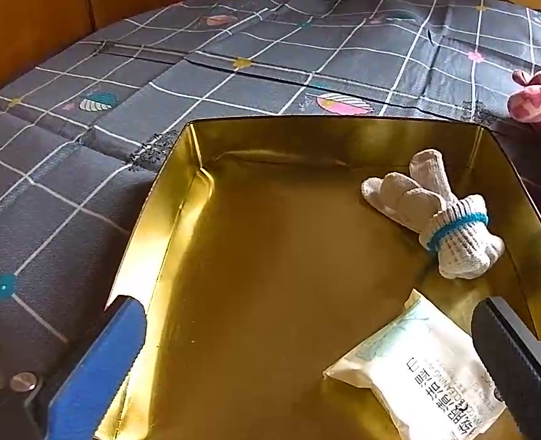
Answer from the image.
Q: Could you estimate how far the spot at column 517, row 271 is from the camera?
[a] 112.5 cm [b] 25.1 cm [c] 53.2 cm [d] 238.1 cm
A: b
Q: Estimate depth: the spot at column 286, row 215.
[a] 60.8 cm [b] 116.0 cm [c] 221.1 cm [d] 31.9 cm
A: d
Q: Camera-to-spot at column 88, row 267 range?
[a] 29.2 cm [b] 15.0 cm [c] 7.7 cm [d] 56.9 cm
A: a
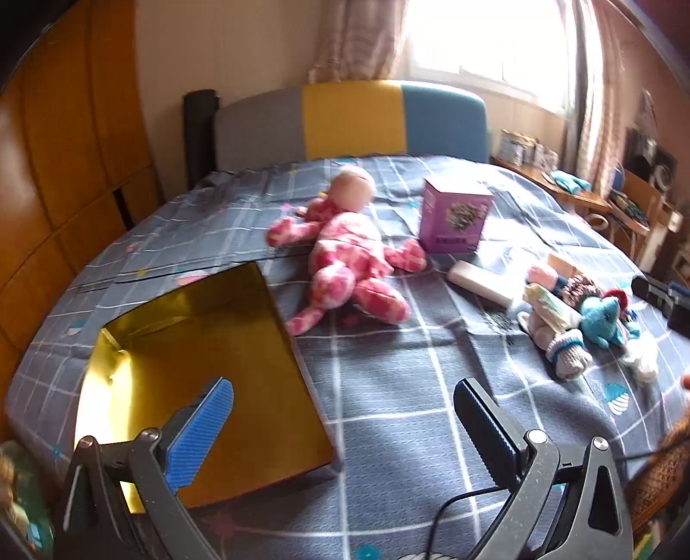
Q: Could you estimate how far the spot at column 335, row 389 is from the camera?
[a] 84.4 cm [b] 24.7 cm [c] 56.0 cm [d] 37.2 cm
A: b
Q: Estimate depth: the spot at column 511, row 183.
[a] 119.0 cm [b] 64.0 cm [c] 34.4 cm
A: b
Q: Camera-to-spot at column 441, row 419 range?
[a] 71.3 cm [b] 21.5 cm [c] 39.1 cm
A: b
